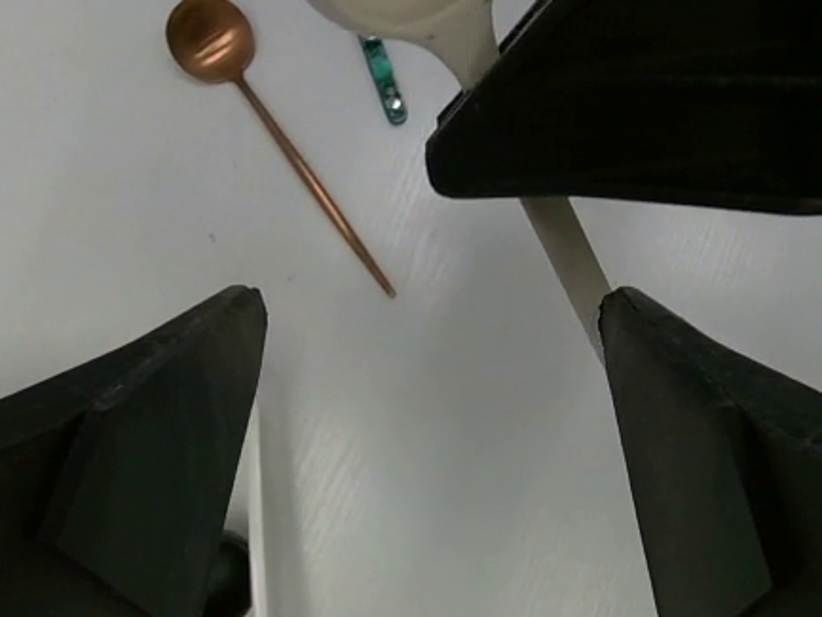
For the fingertips to be even with the gold spoon, the arm must advance 273 mm.
I need to move sideways to line up with the gold spoon, and the move is 139 mm left.
